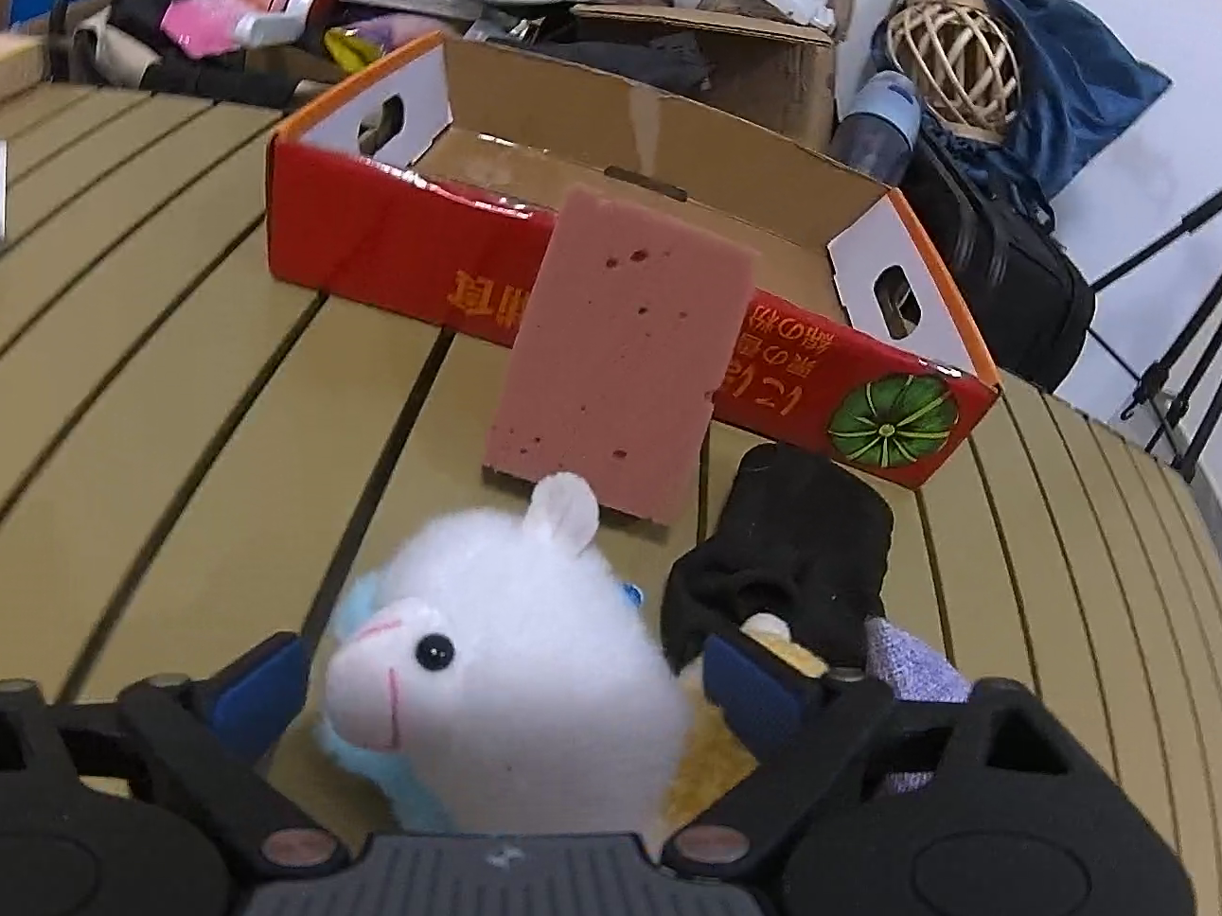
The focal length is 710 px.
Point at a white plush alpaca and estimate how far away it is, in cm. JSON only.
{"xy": [504, 663], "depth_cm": 11.8}
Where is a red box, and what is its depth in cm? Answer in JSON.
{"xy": [420, 185], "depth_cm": 26.2}
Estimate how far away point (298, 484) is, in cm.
24.2
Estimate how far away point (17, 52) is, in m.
0.405
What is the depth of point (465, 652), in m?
0.120
